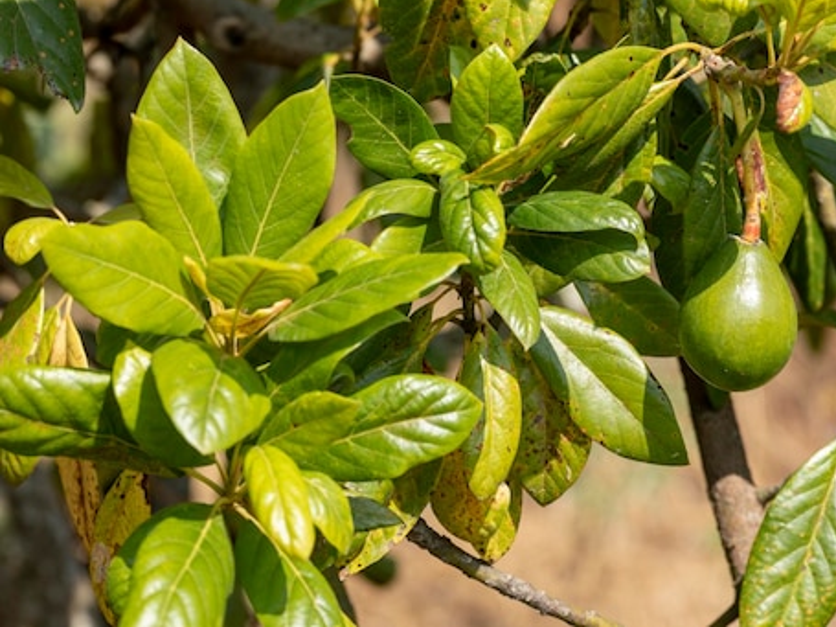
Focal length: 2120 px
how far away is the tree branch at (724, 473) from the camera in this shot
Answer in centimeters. Roughly 151.1 cm.
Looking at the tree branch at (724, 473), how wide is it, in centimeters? About 3.3 cm across.
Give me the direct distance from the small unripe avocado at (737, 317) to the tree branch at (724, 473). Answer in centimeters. ~40.7 cm
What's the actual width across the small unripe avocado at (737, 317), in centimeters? Maybe 6.3 cm.
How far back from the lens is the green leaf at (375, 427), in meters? Roughly 1.062 m.
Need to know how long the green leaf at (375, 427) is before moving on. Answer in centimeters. Best guess, 11.0 cm.
